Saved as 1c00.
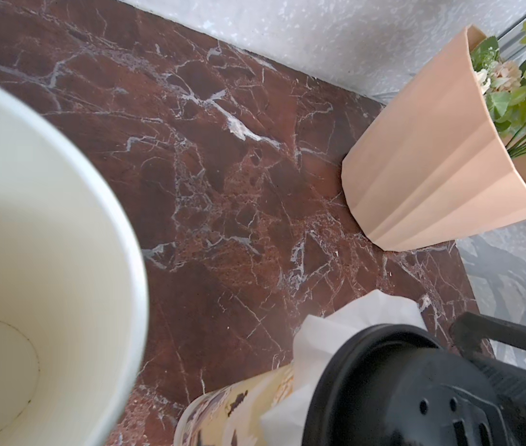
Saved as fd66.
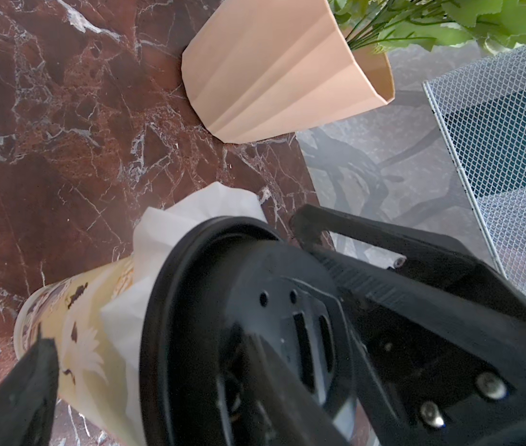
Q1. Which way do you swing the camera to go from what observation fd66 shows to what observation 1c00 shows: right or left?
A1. left

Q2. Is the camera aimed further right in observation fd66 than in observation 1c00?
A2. yes

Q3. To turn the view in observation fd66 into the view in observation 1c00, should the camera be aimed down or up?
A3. up

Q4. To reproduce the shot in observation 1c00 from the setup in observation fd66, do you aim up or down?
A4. up

